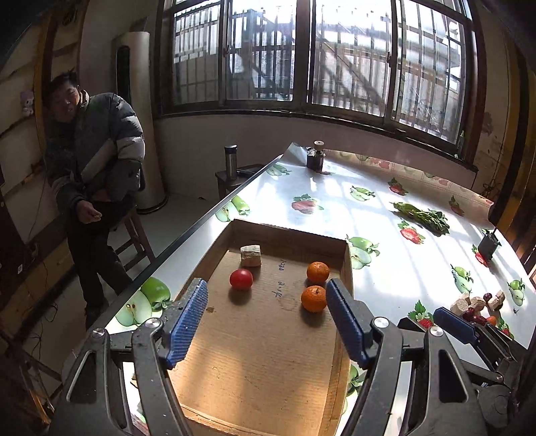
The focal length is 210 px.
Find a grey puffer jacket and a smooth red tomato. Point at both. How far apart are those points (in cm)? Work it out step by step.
Grey puffer jacket: at (95, 158), depth ≈ 61.6 cm
Smooth red tomato: at (240, 279), depth ≈ 26.7 cm
Gap in the image plane ≈ 78.4 cm
Depth gap = 61.6 − 26.7 = 34.9 cm
Straight-line distance = √(gap in the image plane² + depth gap²) = √(78.4² + 34.9²) = 85.8 cm
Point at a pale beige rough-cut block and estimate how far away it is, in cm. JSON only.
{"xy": [250, 256], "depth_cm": 29.6}
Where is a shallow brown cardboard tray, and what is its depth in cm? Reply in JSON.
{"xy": [255, 362], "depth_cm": 19.6}
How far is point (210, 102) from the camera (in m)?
1.464
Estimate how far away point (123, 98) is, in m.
1.100
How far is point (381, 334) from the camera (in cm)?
6.3
